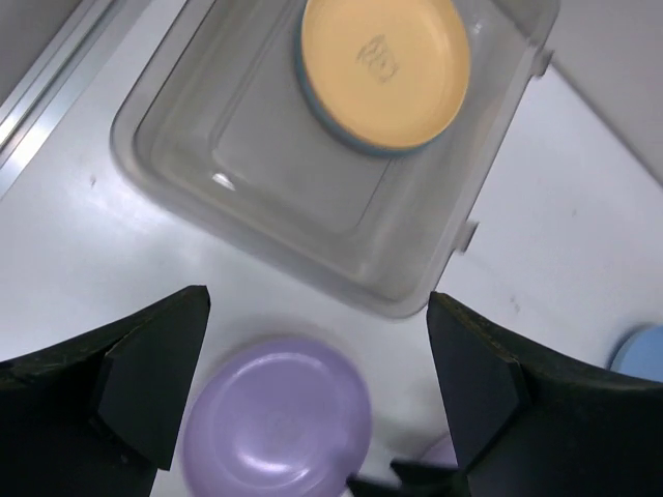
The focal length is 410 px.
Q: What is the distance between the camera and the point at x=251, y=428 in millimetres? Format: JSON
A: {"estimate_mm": 419}
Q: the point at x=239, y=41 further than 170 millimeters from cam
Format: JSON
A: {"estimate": true}
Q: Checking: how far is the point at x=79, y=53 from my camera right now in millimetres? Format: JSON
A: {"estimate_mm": 356}
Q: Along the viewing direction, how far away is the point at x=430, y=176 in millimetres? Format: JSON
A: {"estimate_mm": 489}
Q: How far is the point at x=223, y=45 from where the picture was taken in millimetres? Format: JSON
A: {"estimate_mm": 397}
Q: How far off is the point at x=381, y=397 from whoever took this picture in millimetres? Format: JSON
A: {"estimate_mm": 476}
